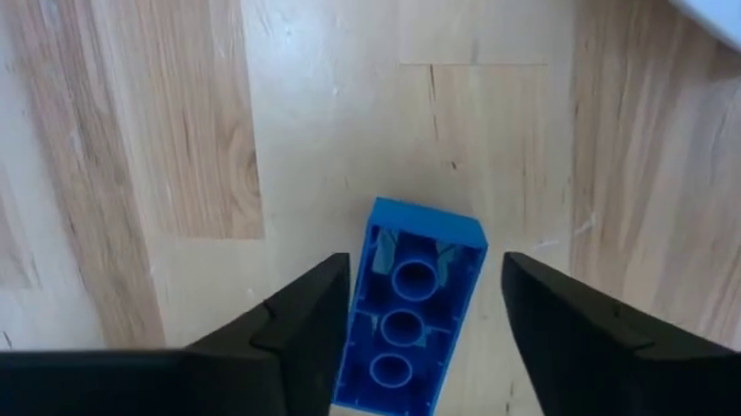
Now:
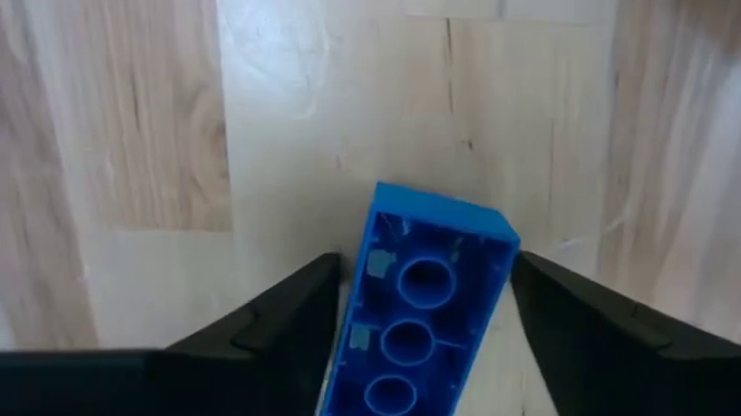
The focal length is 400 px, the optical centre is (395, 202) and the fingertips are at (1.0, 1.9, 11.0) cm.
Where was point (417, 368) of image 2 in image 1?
[411, 349]
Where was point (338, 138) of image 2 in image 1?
[345, 163]
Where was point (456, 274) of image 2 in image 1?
[439, 273]
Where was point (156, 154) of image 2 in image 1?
[204, 178]
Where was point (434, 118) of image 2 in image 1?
[422, 145]
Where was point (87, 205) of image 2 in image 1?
[152, 219]
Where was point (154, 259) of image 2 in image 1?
[204, 261]
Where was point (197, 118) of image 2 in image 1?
[234, 149]
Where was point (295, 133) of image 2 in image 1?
[310, 159]
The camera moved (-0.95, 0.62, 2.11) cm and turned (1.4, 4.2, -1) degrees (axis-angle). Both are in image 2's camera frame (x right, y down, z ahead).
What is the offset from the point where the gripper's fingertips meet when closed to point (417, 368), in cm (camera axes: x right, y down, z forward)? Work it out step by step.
Same point in image 1: (411, 349)
Lens distortion: small
Without the rotation = (411, 349) rotated by (-1.4, -4.2, 1) degrees = (379, 360)
Parallax in x = 379 − 417 = -38 px
Pixels from centre = 379 − 395 = -16 px
Depth = (focal length × move right − pixels from centre × move ahead) ÷ parallax = (400 × (-0.95) − (-16) × 2.11) ÷ (-38) = (-380 − (-33.76)) ÷ (-38) = -346.24 ÷ (-38) = 9.1 cm
Right of the camera = (x − centre x) × depth ÷ focal length = (417 − 395) × 9.1 ÷ 400 = 0.5 cm
Down from the camera = (y − centre y) × depth ÷ focal length = (368 − 202) × 9.1 ÷ 400 = 3.8 cm
From the fingertips = (right, down, depth) − fingertips = (0.5, 3.8, 9.1) − (1.0, 1.9, 11.0) = (-0.5, 1.9, -1.9) cm
If I closed now, would that point be between the fingertips? maybe
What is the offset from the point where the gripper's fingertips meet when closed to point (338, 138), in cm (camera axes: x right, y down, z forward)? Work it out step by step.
Same point in image 1: (345, 163)
Lens distortion: small
Without the rotation = (345, 163) rotated by (-1.4, -4.2, 1) degrees = (316, 171)
Parallax in y = 171 − 138 = 33 px
Pixels from centre = 171 − 202 = -31 px
Depth = (focal length × move down − pixels from centre × move ahead) ÷ parallax = (400 × 0.62 − (-31) × 2.11) ÷ 33 = (248 − (-65.41)) ÷ 33 = 313.41 ÷ 33 = 9.5 cm
Right of the camera = (x − centre x) × depth ÷ focal length = (338 − 395) × 9.5 ÷ 400 = -1.4 cm
Down from the camera = (y − centre y) × depth ÷ focal length = (138 − 202) × 9.5 ÷ 400 = -1.5 cm
From the fingertips = (right, down, depth) − fingertips = (-1.4, -1.5, 9.5) − (1.0, 1.9, 11.0) = (-2.4, -3.4, -1.5) cm
If I closed now, would that point be between the fingertips? no
